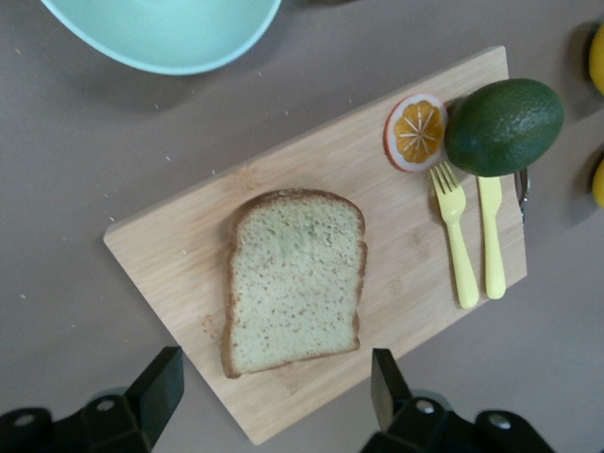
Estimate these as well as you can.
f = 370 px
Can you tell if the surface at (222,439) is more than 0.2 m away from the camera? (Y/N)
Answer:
Y
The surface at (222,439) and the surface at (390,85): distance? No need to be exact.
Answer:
0.34 m
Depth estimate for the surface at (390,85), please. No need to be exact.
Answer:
0.28 m
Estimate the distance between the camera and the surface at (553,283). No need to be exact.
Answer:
0.43 m
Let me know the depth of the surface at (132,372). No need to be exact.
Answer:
0.28 m
